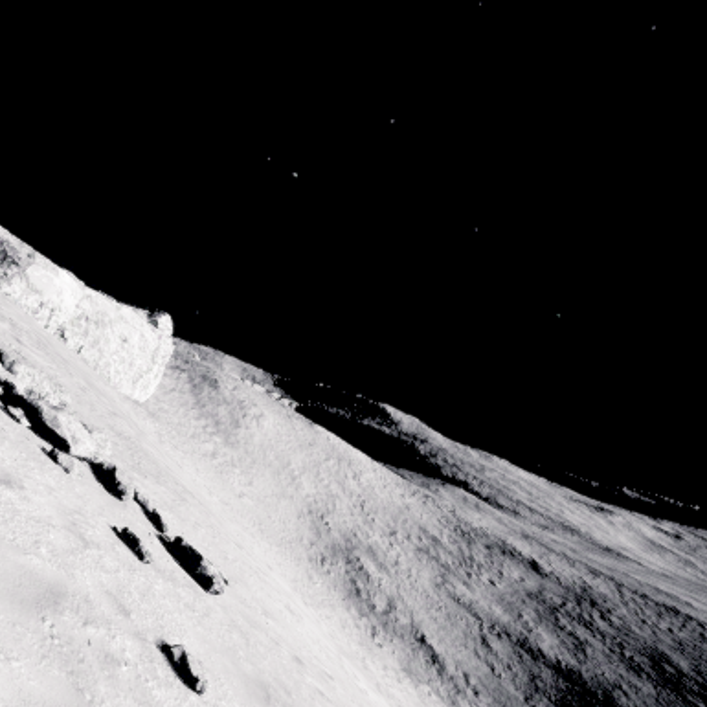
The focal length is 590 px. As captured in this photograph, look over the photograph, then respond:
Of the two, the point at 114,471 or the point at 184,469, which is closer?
the point at 114,471

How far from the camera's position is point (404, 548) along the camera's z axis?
2594 inches

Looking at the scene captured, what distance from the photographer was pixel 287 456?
67.9 meters

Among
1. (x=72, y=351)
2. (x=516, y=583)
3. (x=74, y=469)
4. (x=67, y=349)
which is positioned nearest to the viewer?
(x=74, y=469)

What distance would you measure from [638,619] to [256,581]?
73.9 m

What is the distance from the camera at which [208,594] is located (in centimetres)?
1084

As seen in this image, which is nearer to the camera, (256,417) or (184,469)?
(184,469)

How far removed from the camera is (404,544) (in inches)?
2637

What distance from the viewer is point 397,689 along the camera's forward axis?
1378 inches

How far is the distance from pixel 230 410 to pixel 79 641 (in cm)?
6405

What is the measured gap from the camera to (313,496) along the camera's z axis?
6316 cm

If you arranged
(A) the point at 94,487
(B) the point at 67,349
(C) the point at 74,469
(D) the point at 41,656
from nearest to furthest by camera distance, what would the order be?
(D) the point at 41,656
(C) the point at 74,469
(A) the point at 94,487
(B) the point at 67,349

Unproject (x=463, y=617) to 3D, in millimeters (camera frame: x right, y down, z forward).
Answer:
(9415, 23378, 56647)

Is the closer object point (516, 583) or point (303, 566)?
point (303, 566)

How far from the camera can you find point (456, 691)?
44.5m

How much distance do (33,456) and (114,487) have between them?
2432 millimetres

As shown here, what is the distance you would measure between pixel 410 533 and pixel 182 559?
6392cm

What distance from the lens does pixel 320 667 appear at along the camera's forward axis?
1496 centimetres

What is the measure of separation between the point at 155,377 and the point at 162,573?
141 ft

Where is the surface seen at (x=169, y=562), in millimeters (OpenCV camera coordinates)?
(-3260, 3631, 10370)

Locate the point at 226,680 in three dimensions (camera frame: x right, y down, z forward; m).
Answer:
(-1.58, 3.92, 7.39)

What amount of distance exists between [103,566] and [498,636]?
5616 centimetres

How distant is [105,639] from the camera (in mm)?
5375
